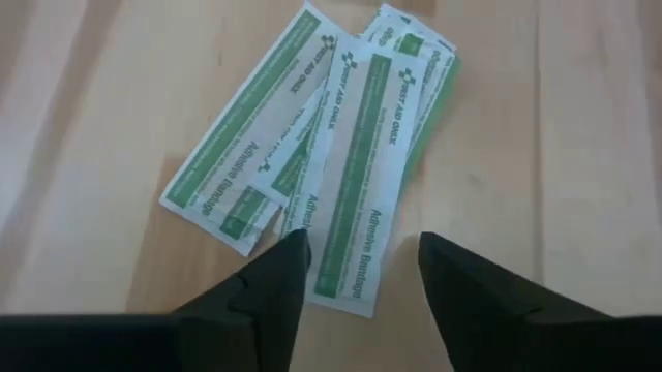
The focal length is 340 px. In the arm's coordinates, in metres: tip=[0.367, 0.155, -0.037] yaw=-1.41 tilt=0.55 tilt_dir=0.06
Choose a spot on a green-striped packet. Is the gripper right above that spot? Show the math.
Green-striped packet: at (210, 195)
Where the gripper would land: (362, 244)
Error right in the image: about -0.052 m
Error up in the image: about 0.016 m
Image right, in the arm's axes = (cos(yaw), sin(yaw)) = (cos(-1.41), sin(-1.41)) = (0.160, -0.987)
Image up, in the arm's axes = (-sin(yaw), cos(yaw)) = (0.987, 0.160)
Move = error right * image right + error up * image up = -0.052 * (0.160, -0.987) + 0.016 * (0.987, 0.160) = (0.007, 0.054) m
New position = tip + move = (0.367, 0.155) + (0.007, 0.054) = (0.374, 0.209) m
Length of the move = sqrt(0.007^2 + 0.054^2) = 0.054 m
Lined up (within 0.02 m)? 0.054 >= 0.02, so no
